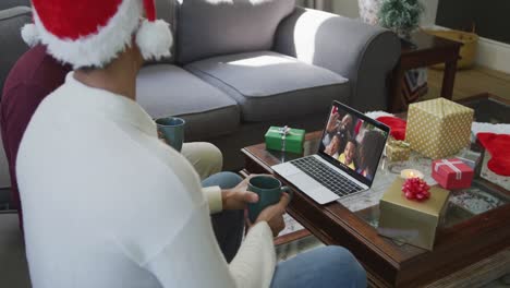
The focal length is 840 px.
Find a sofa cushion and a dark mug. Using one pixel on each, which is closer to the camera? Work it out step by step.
Sofa cushion: pixel (272, 84), depth ≈ 368.5 cm
Dark mug: pixel (264, 193), depth ≈ 225.9 cm
Comparison: 225.9 < 368.5
Closer to the camera: dark mug
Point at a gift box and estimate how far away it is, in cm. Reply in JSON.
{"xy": [411, 215], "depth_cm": 238.4}
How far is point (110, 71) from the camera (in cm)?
185.3
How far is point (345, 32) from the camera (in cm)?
391.1
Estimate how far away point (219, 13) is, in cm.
406.8
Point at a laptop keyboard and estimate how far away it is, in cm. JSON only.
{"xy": [327, 176], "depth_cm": 274.6}
